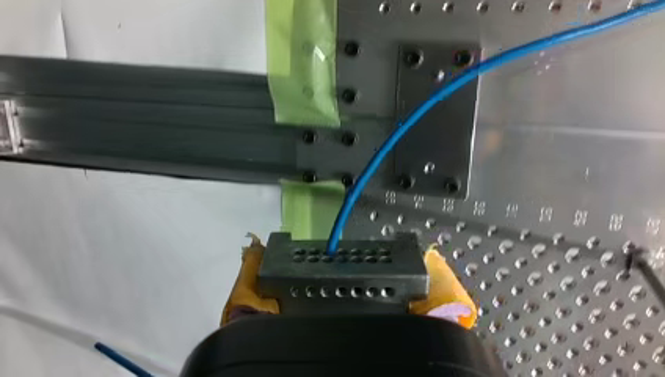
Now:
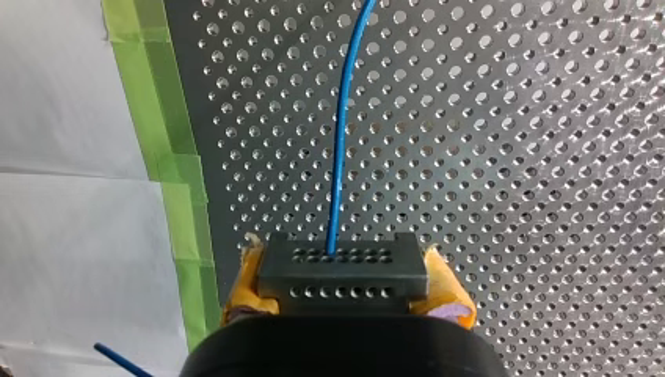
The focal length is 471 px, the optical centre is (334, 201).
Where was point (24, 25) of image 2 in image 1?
[202, 259]
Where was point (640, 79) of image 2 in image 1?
out of view
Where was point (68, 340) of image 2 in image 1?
out of view
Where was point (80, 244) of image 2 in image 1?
out of view
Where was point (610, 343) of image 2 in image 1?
out of view
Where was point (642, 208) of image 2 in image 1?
out of view
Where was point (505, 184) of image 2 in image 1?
out of view
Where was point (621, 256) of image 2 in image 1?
out of view
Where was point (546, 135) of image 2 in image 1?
out of view
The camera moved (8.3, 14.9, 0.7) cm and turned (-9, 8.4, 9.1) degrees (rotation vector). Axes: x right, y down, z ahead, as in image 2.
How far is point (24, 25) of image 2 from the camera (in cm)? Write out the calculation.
Match in image 1: (202, 259)
Lens distortion: small
With the camera's turn undone = (202, 259) rotated by (9, -8.4, -9.1) degrees = (131, 213)
Shift in y = 213 − 25 = 188 px
Pixels from centre = 213 − 201 = 12 px
Depth = (focal length × move down − pixels from centre × move ahead) / shift = (471 × 14.9 − 12 × 0.7) / 188 = (7017.9 − 8.4) / 188 = 7009.5 / 188 = 37.3 cm
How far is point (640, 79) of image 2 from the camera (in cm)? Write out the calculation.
Match in image 1: out of view, so can't triangulate
Estimated depth ≈ 33.3 cm
